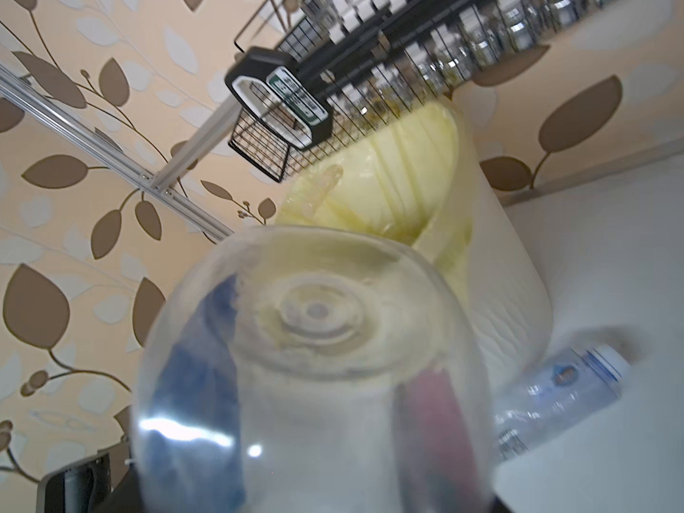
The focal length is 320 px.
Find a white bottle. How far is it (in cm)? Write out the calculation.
Pixel: (572, 385)
Opposite edges: (538, 367), (572, 425)
Apparent span = √((572 - 538)² + (425 - 367)²) = 67 px
Real span ≈ 7.2 cm
Depth = focal length · real span / apparent span = 320 · 7.2 / 67 = 34.4 cm
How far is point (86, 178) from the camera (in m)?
0.712
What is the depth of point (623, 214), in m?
0.404
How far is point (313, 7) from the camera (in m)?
0.269
